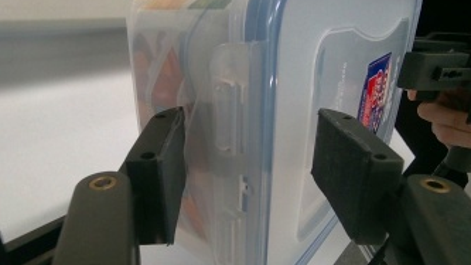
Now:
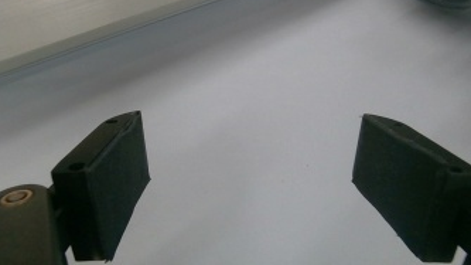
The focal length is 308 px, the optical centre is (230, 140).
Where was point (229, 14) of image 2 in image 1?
[118, 45]
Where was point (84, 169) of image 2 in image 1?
on the gripper
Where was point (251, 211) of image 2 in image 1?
hidden
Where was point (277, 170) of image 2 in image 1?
hidden
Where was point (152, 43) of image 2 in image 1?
[25, 52]
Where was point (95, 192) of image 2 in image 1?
on the gripper
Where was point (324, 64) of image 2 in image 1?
hidden
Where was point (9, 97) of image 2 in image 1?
out of view
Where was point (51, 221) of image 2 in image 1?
on the gripper
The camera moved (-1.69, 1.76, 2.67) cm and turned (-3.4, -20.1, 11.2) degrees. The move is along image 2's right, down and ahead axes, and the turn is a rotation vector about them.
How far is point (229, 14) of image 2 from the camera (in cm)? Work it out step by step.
Match in image 1: (118, 45)
Lens distortion: small
With the camera's turn undone = (118, 45) rotated by (3.4, 20.1, -11.2) degrees = (212, 44)
Parallax in y = 44 - 14 = 30 px
Pixels from centre = 44 - 140 = -96 px
Depth = (focal length × move down - pixels from centre × move ahead) / parallax = (308 × 1.76 - (-96) × 2.67) / 30 = (542.08 - (-256.32)) / 30 = 798.4 / 30 = 26.6 cm
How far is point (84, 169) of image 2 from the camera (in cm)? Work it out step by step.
Match in image 1: it moves with the camera, so can't triangulate
Depth ≈ 7.2 cm
